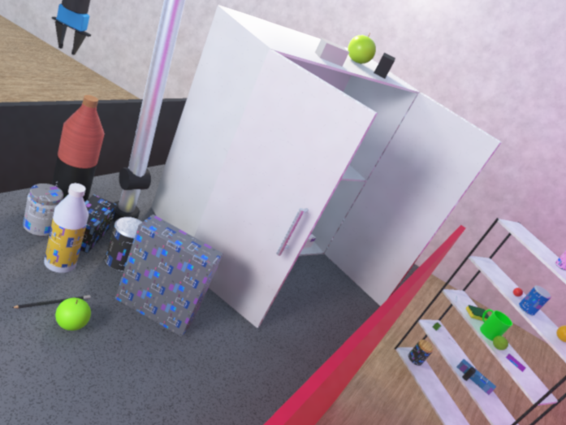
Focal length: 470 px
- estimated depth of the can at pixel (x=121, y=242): 1.05m
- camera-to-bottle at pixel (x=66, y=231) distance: 0.96m
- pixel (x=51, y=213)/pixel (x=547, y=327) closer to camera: Pixel (x=51, y=213)
